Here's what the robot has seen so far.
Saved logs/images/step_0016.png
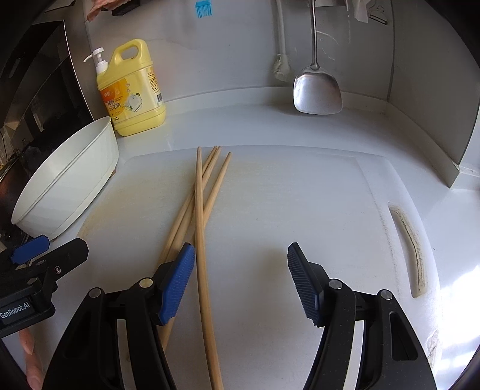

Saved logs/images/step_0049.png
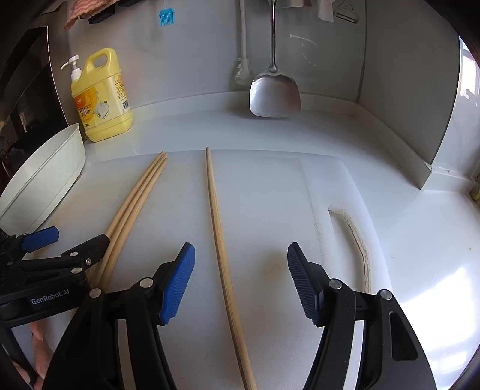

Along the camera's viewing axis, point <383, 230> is 14 centimetres out.
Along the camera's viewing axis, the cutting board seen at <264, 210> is 15 centimetres out.
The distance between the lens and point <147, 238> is 14 centimetres.
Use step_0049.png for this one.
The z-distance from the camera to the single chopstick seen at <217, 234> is 14 centimetres.
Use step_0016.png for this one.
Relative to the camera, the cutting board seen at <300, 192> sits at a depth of 16 centimetres.
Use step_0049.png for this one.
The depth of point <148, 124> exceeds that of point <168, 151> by 10 centimetres.
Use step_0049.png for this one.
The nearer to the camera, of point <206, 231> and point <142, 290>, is point <142, 290>.
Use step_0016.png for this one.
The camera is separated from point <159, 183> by 20 centimetres.
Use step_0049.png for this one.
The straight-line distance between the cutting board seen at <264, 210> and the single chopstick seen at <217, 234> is 4 centimetres.
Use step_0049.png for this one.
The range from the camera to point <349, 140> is 27 centimetres.
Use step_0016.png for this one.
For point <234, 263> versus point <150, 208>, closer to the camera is point <234, 263>.
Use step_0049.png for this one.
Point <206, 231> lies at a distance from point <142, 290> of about 8 centimetres.
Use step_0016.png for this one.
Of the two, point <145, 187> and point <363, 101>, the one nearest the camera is point <145, 187>.
